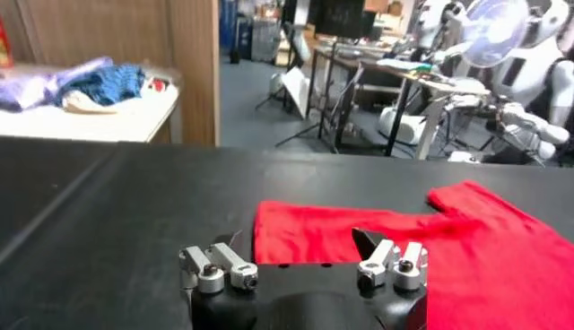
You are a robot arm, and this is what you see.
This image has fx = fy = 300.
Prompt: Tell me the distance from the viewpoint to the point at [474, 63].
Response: Approximately 5.0 feet.

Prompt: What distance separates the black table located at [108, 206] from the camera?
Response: 1.3 feet from the camera.

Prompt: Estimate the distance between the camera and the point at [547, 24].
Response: I'd say 5.3 feet.

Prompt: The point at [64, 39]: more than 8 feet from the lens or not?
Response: no

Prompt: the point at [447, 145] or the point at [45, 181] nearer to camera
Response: The point at [45, 181] is nearer.

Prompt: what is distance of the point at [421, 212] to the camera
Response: Looks like 1.6 feet.

